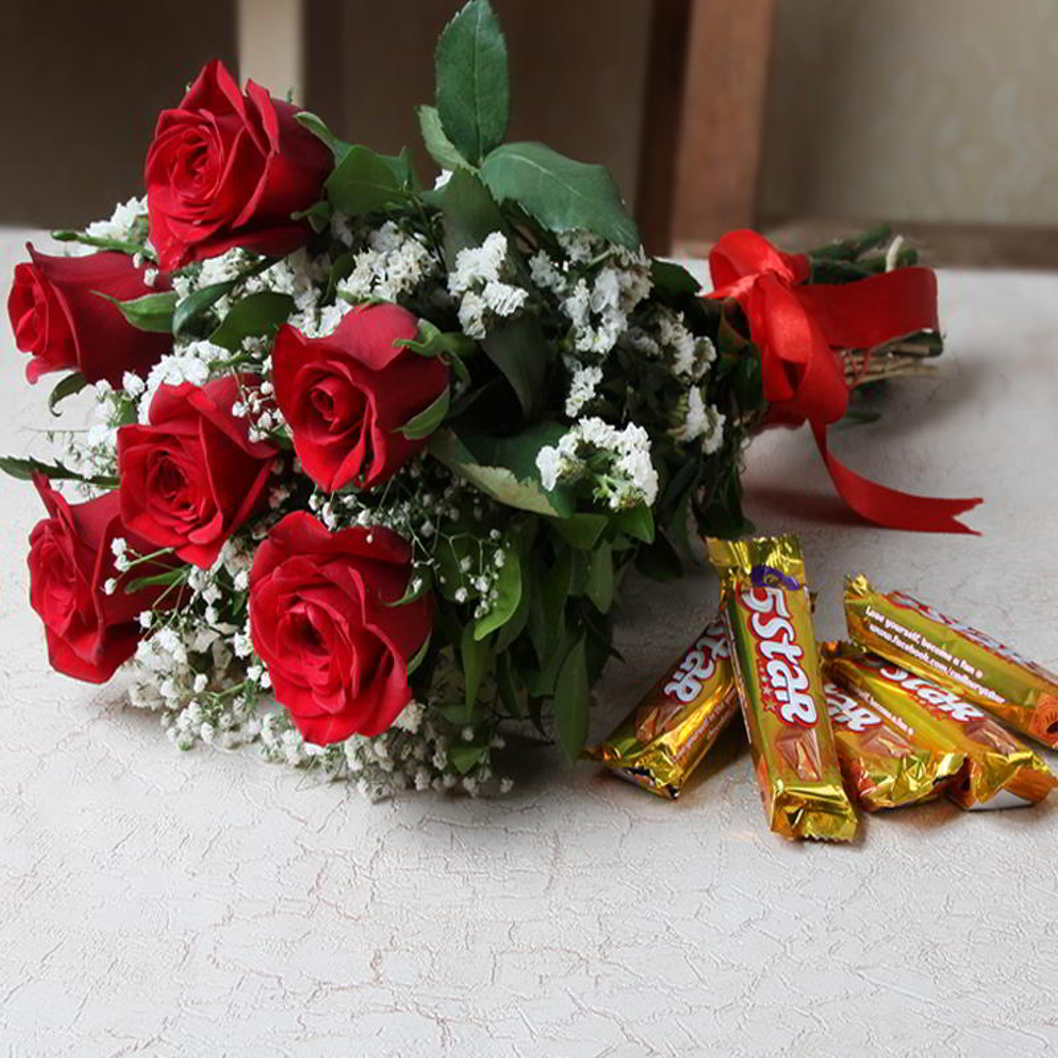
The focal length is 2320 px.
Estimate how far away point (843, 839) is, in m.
0.736
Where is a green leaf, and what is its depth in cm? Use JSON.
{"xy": [560, 191], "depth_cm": 72.5}
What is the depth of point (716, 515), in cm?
90.3
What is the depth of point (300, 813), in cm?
75.2
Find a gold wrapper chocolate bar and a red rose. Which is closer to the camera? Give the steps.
Gold wrapper chocolate bar: at (780, 687), depth ≈ 75.6 cm
Red rose: at (335, 624), depth ≈ 68.2 cm
Compare the depths: 68.2 < 75.6
Closer to the camera: red rose
